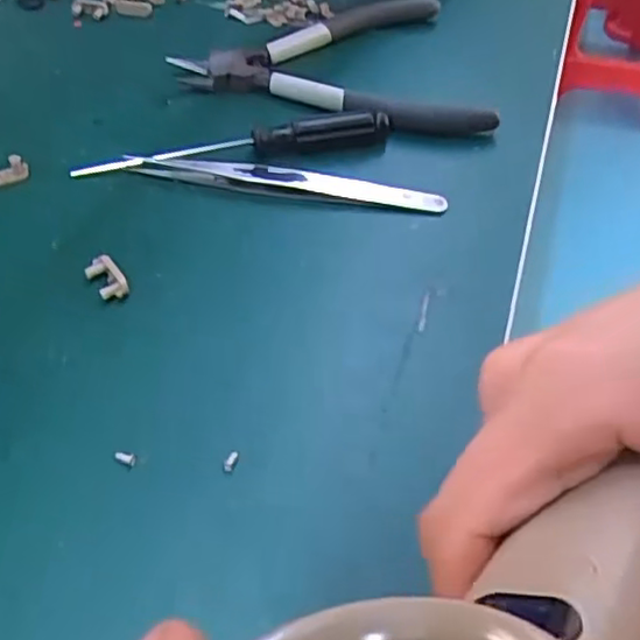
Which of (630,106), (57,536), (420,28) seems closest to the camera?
(57,536)

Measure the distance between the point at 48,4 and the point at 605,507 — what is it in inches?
14.79

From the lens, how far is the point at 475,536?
0.149 m

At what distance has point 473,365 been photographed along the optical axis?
0.245 m

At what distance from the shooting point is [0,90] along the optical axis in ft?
1.092

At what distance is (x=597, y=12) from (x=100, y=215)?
165.2 cm

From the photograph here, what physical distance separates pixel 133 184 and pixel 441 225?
0.413ft

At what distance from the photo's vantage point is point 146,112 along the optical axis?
12.89 inches

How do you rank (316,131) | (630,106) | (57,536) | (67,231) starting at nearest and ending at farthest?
1. (57,536)
2. (67,231)
3. (316,131)
4. (630,106)

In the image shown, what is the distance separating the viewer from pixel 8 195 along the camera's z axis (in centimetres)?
28.5

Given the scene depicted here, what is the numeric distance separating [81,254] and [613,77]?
136.7cm

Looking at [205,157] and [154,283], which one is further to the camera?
[205,157]

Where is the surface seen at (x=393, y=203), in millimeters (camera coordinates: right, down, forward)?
(30, -47, 291)

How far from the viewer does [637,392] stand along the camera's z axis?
0.150 m

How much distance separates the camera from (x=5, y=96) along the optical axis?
1.085ft

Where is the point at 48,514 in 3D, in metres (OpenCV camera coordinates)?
(-0.078, 0.055, 0.212)

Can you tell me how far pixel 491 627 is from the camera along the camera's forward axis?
10.8cm

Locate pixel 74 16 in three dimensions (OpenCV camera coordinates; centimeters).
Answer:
(-12.9, -16.0, 37.4)

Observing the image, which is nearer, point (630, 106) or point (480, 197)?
point (480, 197)

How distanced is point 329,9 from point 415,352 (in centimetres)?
23.3

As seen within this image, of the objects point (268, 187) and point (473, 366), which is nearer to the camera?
point (473, 366)

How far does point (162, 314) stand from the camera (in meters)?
0.254

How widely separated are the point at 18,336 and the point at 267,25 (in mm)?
228
